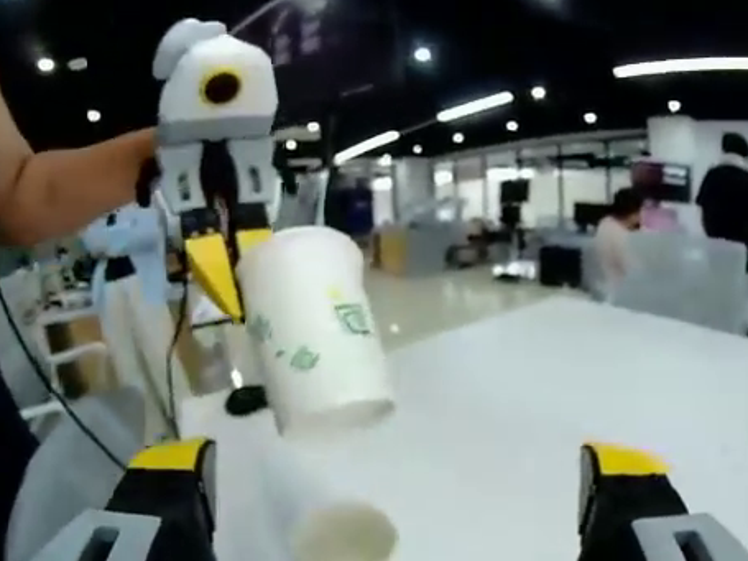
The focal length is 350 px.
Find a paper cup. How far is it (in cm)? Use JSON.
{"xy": [308, 316], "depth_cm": 13.9}
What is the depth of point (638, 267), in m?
0.928
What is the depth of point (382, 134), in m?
5.575
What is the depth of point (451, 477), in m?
0.375
